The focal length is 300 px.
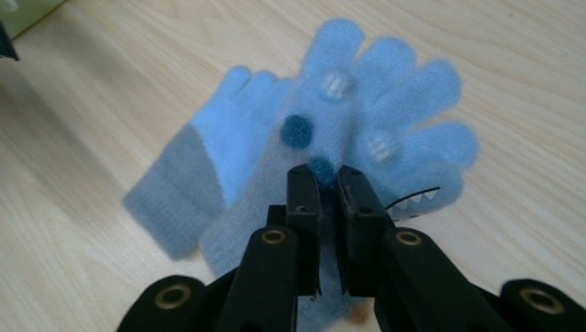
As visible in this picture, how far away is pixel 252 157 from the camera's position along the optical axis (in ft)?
0.635

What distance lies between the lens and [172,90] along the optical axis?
22.3cm

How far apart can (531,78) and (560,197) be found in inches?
3.24

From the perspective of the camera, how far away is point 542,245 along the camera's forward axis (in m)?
0.176

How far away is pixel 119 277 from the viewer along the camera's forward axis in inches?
7.47

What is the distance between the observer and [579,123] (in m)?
0.194

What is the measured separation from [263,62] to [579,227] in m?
0.228

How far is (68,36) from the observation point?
24.4cm

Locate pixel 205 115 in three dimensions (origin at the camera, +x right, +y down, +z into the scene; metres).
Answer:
(-0.059, -0.034, 0.203)

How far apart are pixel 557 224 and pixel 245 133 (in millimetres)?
199

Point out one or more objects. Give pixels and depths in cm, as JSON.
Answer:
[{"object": "flat glove", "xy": [201, 166], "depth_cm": 19.1}]

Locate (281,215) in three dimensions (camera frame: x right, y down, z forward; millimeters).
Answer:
(-3, 11, 70)

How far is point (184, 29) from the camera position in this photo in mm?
237

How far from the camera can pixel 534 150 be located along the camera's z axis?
192 millimetres

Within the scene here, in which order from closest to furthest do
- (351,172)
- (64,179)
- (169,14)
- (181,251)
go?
1. (351,172)
2. (181,251)
3. (64,179)
4. (169,14)

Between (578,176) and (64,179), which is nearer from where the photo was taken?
(578,176)

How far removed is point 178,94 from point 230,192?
0.294ft

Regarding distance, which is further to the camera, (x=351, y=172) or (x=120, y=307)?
(x=120, y=307)
